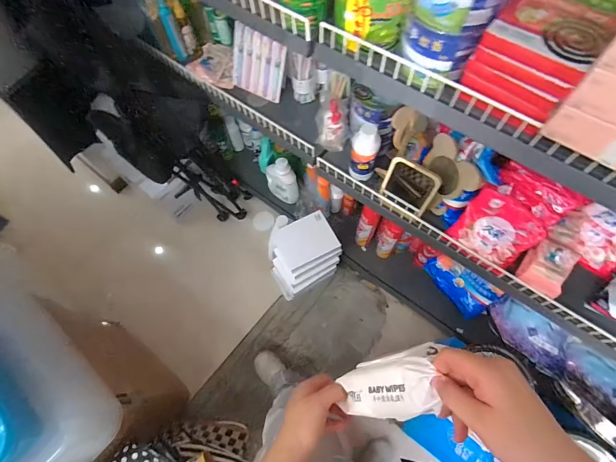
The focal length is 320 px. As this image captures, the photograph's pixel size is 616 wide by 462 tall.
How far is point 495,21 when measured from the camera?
452 millimetres

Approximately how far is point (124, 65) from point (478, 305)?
1347mm

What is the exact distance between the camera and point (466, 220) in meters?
0.777

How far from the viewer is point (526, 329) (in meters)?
1.028

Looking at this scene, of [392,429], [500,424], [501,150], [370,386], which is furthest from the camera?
[392,429]

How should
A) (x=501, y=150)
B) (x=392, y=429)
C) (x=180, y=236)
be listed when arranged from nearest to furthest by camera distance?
(x=501, y=150)
(x=392, y=429)
(x=180, y=236)

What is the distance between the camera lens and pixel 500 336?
42.33 inches

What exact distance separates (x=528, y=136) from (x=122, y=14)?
1095 mm

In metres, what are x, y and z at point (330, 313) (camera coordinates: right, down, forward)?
(0.089, 0.328, 1.287)

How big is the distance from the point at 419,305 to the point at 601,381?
0.542 m

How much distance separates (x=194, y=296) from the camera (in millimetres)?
1531

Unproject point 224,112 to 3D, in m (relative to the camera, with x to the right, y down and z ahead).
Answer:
(-0.336, -0.477, 1.305)

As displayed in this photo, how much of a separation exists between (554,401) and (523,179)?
64.2 cm

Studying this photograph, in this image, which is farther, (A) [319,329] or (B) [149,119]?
(A) [319,329]

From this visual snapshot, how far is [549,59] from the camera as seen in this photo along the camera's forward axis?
0.427 m

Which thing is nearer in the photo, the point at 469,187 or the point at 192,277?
the point at 469,187

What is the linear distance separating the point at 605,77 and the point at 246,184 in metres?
1.192

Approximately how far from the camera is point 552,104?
45.5cm

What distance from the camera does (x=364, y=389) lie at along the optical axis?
0.378 metres

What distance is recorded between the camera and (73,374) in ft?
2.040

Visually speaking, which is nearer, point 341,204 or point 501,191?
point 501,191

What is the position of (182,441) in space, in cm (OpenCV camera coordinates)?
(-32.9, 55.5, 85.5)

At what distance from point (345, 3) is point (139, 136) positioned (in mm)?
868
